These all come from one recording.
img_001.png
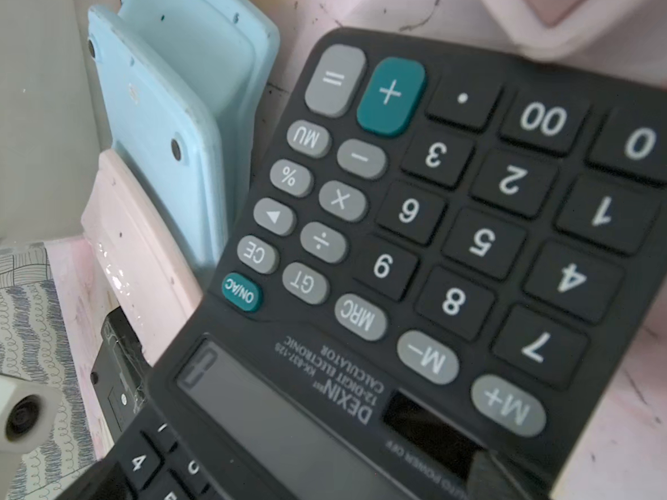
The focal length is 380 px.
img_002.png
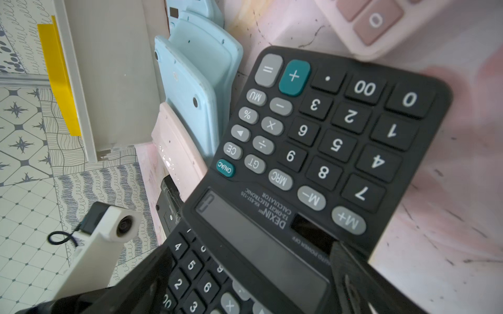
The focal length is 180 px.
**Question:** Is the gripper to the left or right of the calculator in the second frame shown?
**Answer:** left

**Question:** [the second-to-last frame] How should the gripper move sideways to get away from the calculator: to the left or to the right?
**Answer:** left

